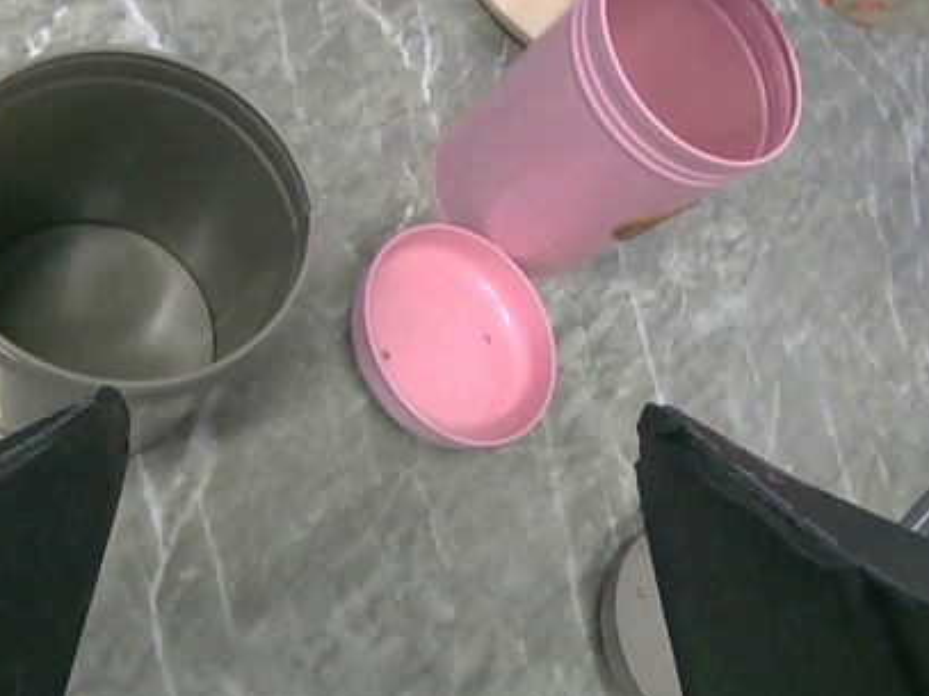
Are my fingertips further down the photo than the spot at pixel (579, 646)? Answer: No.
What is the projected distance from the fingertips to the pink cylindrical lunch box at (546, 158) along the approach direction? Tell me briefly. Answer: Looks like 226mm.
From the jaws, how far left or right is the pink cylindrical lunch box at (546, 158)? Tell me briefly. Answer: 61mm to the right, more or less.
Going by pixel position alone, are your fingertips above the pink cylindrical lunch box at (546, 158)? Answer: No.
